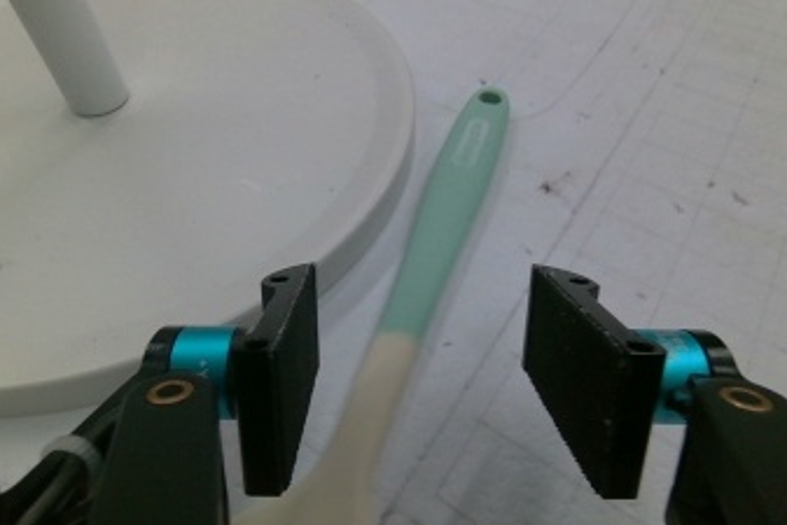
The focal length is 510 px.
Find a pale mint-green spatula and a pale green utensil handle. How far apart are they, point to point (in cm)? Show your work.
Pale mint-green spatula: at (314, 523), depth ≈ 10.2 cm
Pale green utensil handle: at (461, 176), depth ≈ 15.6 cm
Difference across the image ≈ 9.0 cm
Depth difference = 15.6 − 10.2 = 5.4 cm
Total distance = √(difference across the image² + depth difference²) = √(9.0² + 5.4²) = 10.5 cm
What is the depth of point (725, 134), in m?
0.174
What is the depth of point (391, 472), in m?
0.108
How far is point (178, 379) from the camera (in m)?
0.068
